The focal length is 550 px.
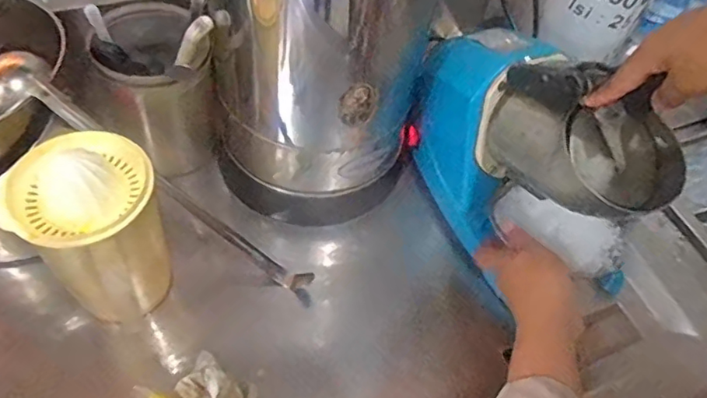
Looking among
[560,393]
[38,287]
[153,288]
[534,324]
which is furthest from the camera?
[38,287]

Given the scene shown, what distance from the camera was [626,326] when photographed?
615mm

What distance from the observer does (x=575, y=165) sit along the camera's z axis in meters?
0.478

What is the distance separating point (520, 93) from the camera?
1.753 ft

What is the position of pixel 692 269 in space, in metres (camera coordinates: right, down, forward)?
(0.397, 0.082, 0.654)

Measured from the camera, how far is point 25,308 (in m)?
0.672

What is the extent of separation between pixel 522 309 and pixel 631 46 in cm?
62.5

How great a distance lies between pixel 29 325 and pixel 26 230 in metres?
0.317

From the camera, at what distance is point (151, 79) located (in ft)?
1.773

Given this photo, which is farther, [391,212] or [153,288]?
[391,212]

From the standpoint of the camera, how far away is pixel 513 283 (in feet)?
1.621

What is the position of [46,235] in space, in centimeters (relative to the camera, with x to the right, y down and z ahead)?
(-23.4, 2.8, 41.7)

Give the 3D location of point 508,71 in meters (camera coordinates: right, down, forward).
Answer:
(0.152, -0.126, 0.542)

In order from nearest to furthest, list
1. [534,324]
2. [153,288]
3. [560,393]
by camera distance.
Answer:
[560,393] → [534,324] → [153,288]

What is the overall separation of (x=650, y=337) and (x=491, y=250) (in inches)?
8.31

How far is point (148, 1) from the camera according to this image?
0.614m

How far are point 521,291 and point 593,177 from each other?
0.386ft

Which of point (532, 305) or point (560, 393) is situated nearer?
point (560, 393)

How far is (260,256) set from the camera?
1.940 ft

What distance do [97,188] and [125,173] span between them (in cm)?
4.1

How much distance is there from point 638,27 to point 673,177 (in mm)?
456

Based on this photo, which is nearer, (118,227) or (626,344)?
(118,227)

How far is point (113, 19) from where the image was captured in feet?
1.938
